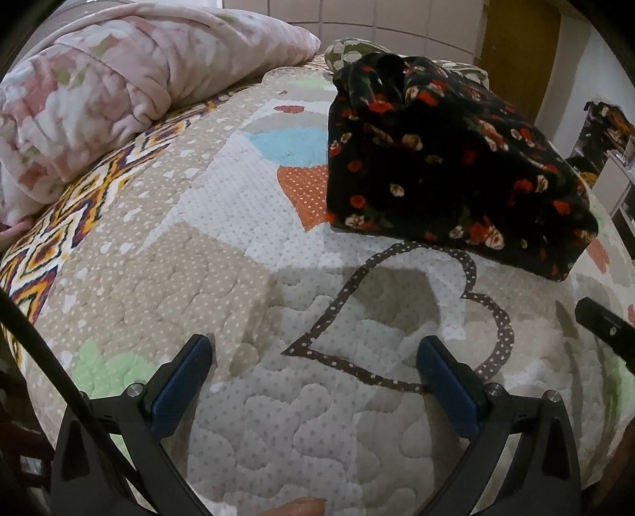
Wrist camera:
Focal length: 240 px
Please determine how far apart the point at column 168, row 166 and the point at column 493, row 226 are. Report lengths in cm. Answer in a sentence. My estimate is 28.6cm.
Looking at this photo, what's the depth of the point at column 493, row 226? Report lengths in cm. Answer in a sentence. I'd say 12.0cm.
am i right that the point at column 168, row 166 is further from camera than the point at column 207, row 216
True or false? true
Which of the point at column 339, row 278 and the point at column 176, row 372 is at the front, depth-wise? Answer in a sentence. That's the point at column 176, row 372.
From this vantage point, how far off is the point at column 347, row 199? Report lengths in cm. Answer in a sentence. It's roughly 13.8cm from the lens.
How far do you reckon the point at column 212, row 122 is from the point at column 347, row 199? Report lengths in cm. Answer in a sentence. I get 25.8cm.
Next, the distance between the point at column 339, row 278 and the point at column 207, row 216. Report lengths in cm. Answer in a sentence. It comes to 10.3cm.
